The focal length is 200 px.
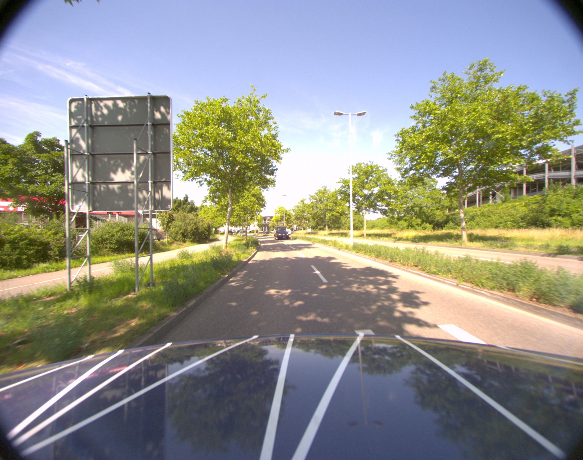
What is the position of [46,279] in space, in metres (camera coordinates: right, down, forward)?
(-9.48, 1.80, 7.88)

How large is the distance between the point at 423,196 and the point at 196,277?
1878 inches

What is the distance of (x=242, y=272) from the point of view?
8.77 meters

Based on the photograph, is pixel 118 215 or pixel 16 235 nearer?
pixel 118 215

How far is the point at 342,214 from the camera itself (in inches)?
1788

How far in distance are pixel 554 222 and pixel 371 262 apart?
28.3 m

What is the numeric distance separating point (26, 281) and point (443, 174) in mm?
25269

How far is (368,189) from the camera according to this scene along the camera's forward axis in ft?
97.2

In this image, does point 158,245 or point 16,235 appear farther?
point 158,245

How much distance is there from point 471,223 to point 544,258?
3006 cm

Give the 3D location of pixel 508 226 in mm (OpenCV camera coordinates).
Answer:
(28789, -753, 27342)

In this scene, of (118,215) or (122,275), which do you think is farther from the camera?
(122,275)

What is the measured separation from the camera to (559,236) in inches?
712

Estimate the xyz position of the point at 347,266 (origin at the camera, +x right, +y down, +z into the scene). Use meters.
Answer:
(2.46, 1.56, 9.17)

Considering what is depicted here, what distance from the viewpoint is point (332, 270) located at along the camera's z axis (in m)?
8.44

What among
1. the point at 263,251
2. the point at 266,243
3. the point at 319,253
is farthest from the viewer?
the point at 266,243

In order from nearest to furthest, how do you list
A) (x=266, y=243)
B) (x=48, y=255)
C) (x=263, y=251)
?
(x=48, y=255), (x=263, y=251), (x=266, y=243)

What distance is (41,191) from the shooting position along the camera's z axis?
1323cm

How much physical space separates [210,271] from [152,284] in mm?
2383

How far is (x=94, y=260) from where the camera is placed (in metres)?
11.3

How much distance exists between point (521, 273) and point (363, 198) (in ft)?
90.3

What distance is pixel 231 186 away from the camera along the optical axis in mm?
13785

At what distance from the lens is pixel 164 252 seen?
57.6 ft
